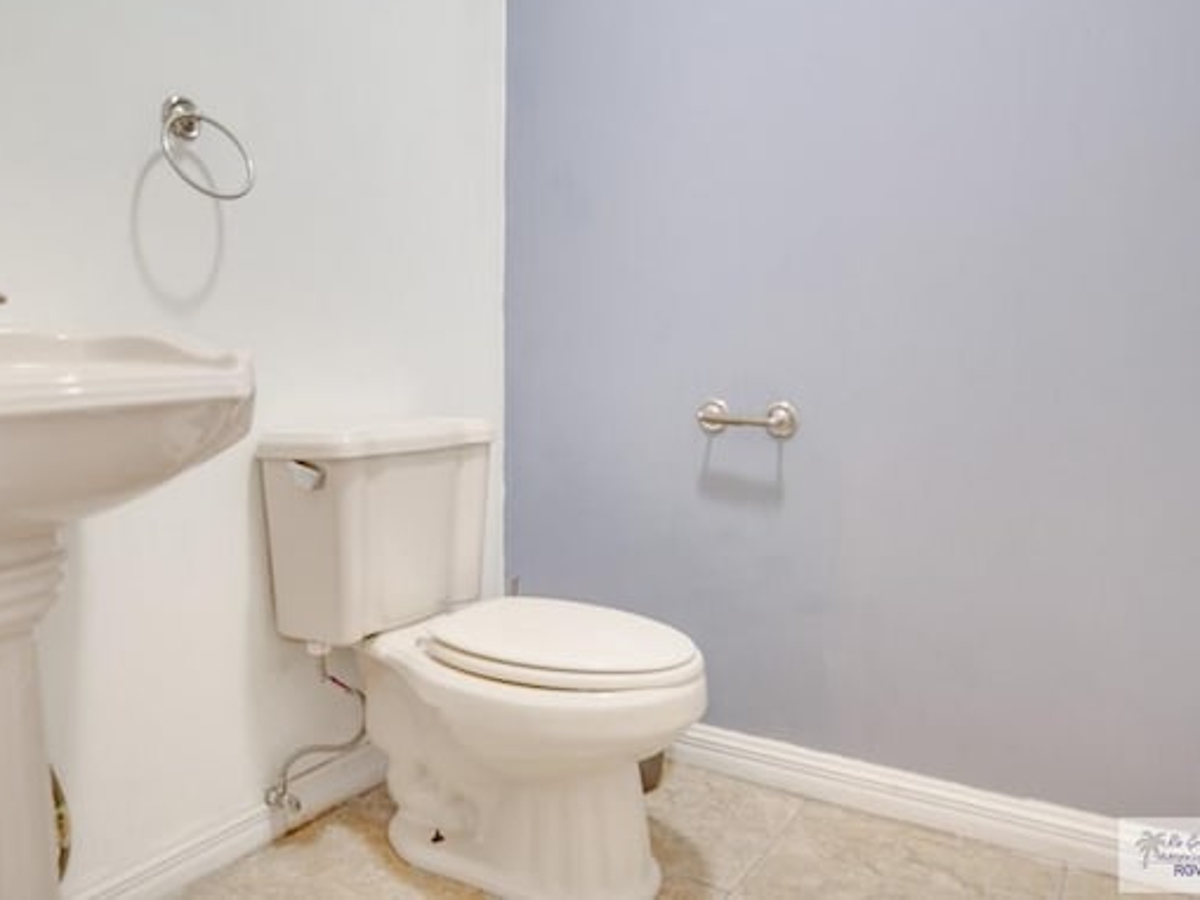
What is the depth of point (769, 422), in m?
1.702
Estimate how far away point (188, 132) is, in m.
1.349
